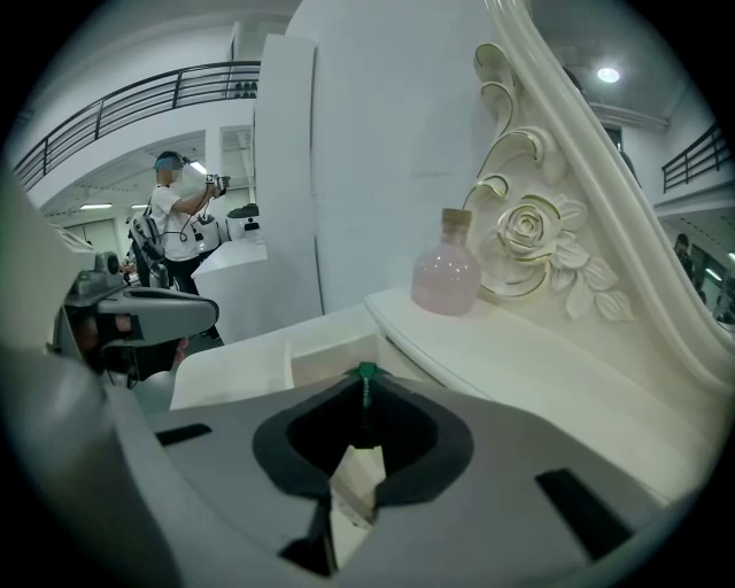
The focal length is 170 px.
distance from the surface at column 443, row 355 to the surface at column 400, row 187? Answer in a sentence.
My estimate is 324 mm.

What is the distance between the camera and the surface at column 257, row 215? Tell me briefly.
Roughly 1721 mm.

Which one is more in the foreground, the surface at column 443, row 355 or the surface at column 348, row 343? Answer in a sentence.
The surface at column 443, row 355 is the nearer one.

